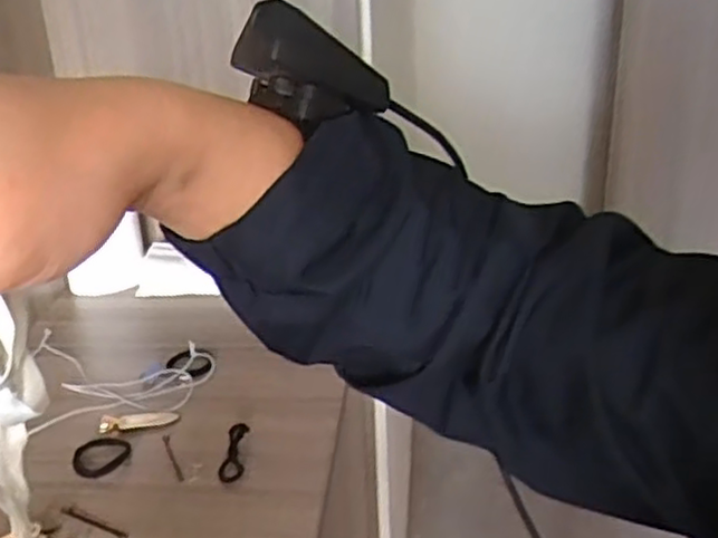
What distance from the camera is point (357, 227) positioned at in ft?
1.152

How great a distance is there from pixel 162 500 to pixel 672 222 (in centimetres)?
149.9

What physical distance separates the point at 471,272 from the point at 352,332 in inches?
2.67

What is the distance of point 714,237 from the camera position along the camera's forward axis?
5.701 feet

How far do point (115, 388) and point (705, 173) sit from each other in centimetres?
146.7

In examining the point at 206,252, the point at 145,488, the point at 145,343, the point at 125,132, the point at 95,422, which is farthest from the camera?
the point at 145,343

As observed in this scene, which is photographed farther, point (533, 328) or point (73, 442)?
point (73, 442)

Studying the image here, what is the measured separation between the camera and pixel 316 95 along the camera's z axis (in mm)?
343

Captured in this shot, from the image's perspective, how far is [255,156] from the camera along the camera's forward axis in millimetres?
315

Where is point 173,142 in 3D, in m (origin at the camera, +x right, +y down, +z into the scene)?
(-0.066, -0.045, 0.285)

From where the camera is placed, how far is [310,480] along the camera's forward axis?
0.521m

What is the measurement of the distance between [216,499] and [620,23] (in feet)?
4.861

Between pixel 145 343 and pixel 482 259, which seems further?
pixel 145 343

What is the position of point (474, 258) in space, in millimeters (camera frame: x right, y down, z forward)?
(58, -5, 405)

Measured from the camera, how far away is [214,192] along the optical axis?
0.315m

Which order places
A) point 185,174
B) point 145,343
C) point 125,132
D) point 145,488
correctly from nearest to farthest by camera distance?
1. point 125,132
2. point 185,174
3. point 145,488
4. point 145,343

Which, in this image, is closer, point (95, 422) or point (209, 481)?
point (209, 481)

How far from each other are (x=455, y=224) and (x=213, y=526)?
24.0cm

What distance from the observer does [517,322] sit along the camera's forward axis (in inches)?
16.26

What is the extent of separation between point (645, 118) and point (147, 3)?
1273 millimetres

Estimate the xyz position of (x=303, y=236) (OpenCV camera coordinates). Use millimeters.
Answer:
(-24, -14, 338)

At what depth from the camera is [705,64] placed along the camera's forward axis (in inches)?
65.33

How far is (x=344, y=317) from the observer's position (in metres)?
0.388
